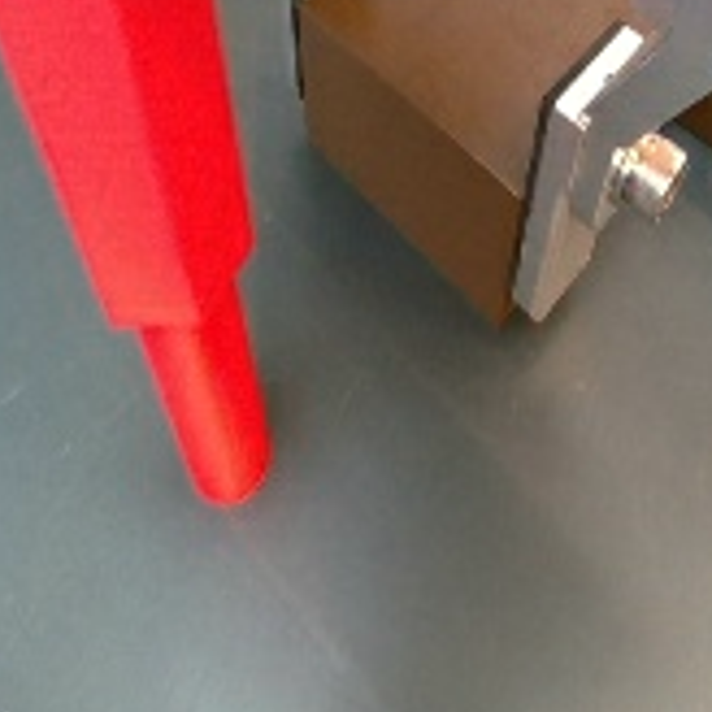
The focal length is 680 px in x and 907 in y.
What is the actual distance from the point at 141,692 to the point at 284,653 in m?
0.023

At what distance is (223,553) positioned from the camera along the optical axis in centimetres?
12.2

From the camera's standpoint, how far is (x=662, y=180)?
11.5 cm

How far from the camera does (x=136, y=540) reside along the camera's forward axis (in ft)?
0.406

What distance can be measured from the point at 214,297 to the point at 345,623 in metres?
0.051

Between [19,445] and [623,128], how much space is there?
0.118m

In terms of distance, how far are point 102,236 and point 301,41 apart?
10.2cm

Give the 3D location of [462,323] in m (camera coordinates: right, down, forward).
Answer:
(0.022, -0.005, 0.142)

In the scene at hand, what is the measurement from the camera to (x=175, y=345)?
0.094 meters

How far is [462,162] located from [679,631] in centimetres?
7.7

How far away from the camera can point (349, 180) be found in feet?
0.517

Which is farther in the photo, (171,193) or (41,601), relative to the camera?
(41,601)

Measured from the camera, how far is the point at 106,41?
0.060 meters

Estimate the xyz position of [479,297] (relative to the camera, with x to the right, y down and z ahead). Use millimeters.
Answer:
(26, -9, 141)

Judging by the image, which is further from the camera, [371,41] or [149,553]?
[371,41]

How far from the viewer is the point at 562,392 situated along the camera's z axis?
0.437ft

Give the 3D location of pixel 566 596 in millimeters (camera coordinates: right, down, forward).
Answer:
(36, 31, 117)

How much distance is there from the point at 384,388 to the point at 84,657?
63mm

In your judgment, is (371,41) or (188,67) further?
(371,41)

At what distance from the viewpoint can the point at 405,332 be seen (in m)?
0.141

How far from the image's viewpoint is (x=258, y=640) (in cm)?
11.6

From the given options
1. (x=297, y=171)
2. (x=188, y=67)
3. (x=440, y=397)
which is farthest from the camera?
(x=297, y=171)

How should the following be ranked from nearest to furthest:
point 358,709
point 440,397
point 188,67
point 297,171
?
1. point 188,67
2. point 358,709
3. point 440,397
4. point 297,171
